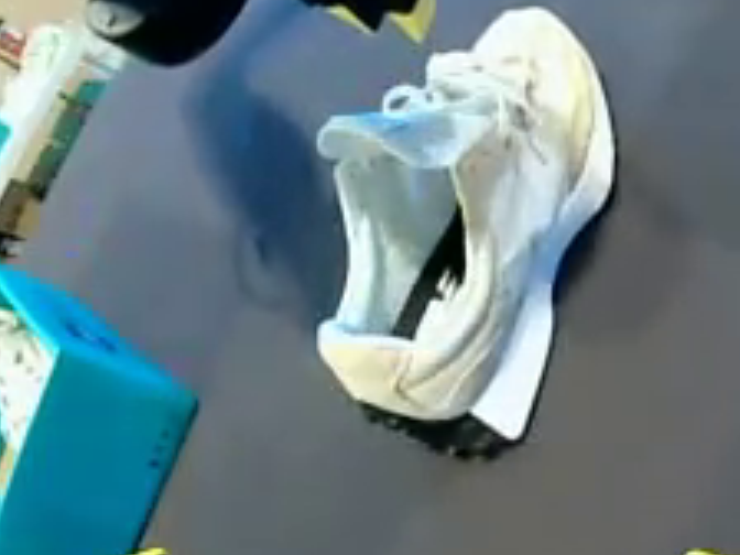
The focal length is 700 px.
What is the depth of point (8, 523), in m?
0.454
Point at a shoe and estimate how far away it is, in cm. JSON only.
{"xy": [490, 153], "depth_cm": 34.6}
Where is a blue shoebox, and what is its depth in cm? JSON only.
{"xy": [110, 424], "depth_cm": 51.1}
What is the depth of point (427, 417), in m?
0.359
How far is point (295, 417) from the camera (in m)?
0.500
